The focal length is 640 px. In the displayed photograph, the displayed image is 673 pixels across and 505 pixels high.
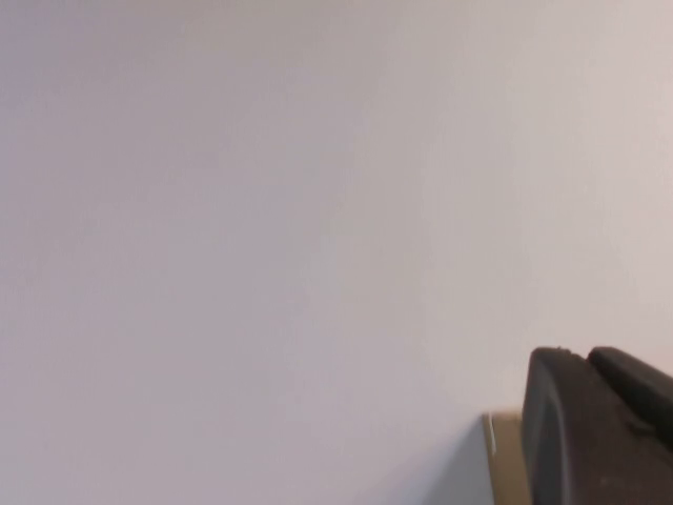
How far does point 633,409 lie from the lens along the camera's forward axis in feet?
0.311

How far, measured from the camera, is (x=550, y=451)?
99 millimetres

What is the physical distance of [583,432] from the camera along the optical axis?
0.284 ft

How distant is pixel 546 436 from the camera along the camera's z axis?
0.333ft

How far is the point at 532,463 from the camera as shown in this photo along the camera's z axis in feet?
0.368

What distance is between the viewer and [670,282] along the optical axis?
419 mm

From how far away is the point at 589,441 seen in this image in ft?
0.277

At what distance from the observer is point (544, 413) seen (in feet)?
0.340

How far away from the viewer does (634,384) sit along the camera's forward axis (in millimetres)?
100
